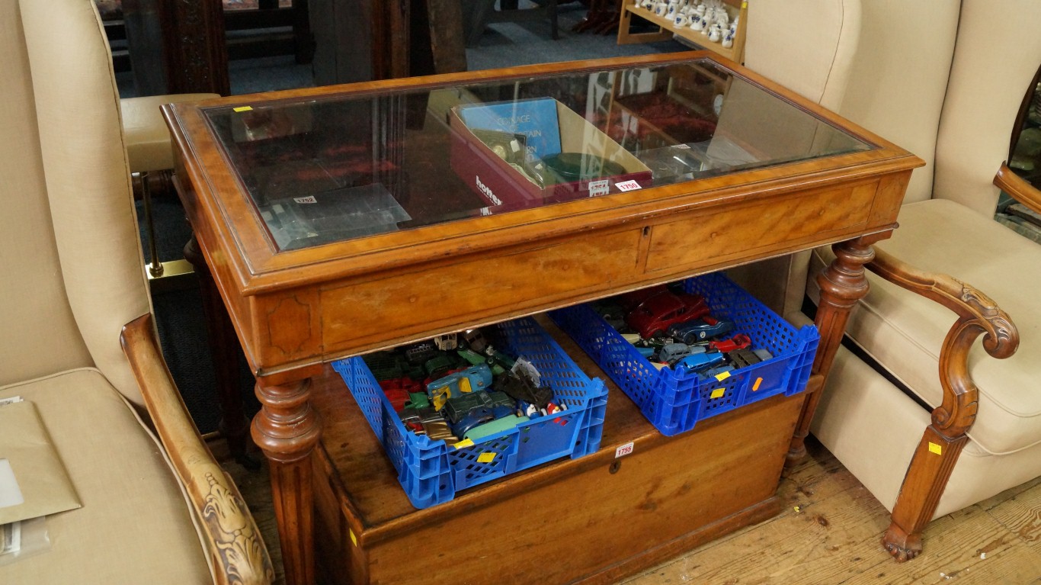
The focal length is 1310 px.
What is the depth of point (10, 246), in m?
1.912
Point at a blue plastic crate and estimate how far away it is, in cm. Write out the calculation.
Pixel: (497, 449)
Opposite edges: (384, 445), (605, 397)
Size in pixels = sqrt((605 - 384)^2 + (445 - 397)^2) = 226 px
Actual size ≈ 35.0 cm
Depth = focal length * actual size / size in pixels = 1310 * 35.0 / 226 = 202.9 cm
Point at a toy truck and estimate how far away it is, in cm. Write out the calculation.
Pixel: (459, 384)
Opposite edges: (428, 395), (491, 371)
Size in pixels = sqrt((491 - 428)^2 + (395 - 371)^2) = 67 px
Actual size ≈ 10.8 cm
Depth = focal length * actual size / size in pixels = 1310 * 10.8 / 67 = 211.2 cm
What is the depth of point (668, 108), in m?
2.255
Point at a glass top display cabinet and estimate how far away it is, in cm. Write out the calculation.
Pixel: (523, 178)
Opposite edges: (180, 193), (919, 162)
Size in pixels = sqrt((919 - 180)^2 + (193 - 162)^2) = 740 px
Actual size ≈ 112.1 cm
Depth = focal length * actual size / size in pixels = 1310 * 112.1 / 740 = 198.4 cm
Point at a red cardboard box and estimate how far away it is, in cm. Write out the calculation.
Pixel: (526, 190)
Opposite edges: (453, 162), (648, 169)
Size in pixels = sqrt((648 - 453)^2 + (169 - 162)^2) = 195 px
Actual size ≈ 29.2 cm
Depth = focal length * actual size / size in pixels = 1310 * 29.2 / 195 = 196.2 cm
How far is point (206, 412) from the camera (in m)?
2.586
